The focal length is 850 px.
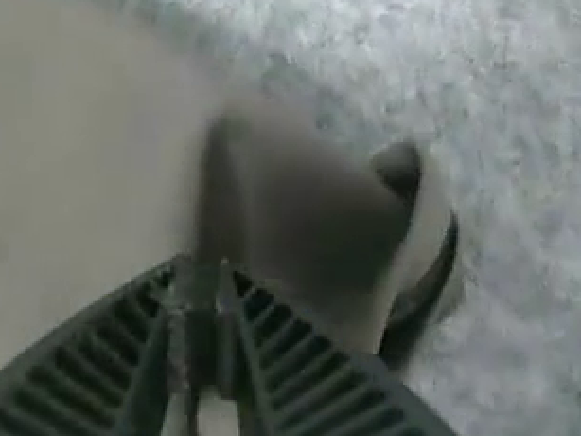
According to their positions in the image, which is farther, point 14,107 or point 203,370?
point 14,107

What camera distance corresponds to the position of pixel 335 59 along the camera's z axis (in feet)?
0.539

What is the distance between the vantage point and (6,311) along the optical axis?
0.150 m

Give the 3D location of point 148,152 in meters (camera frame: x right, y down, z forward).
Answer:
(-0.025, -0.011, 0.149)

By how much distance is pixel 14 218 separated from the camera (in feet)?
0.488

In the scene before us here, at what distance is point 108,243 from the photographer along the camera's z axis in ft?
0.493

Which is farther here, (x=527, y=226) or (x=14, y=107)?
(x=527, y=226)

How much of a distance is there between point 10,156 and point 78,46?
2.2 centimetres

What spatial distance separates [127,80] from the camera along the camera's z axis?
0.148 m

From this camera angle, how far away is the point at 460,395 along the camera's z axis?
0.601 ft

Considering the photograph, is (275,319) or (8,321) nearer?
(275,319)

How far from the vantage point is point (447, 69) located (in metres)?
0.169

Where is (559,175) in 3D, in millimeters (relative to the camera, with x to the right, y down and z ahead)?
(55, -9, 177)

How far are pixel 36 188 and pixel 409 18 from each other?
78 mm

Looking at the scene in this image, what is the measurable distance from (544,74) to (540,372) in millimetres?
63

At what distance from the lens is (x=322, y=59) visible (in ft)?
0.538

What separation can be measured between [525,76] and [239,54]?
5.8 centimetres

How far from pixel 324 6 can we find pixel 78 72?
49 mm

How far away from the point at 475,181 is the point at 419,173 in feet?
0.045

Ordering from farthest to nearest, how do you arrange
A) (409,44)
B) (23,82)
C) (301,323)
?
(409,44)
(23,82)
(301,323)

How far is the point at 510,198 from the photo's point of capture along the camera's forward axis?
17.6 cm

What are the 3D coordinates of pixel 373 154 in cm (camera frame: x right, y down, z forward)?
(1.7, -1.3, 16.9)

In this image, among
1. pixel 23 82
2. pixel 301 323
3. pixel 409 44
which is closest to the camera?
pixel 301 323
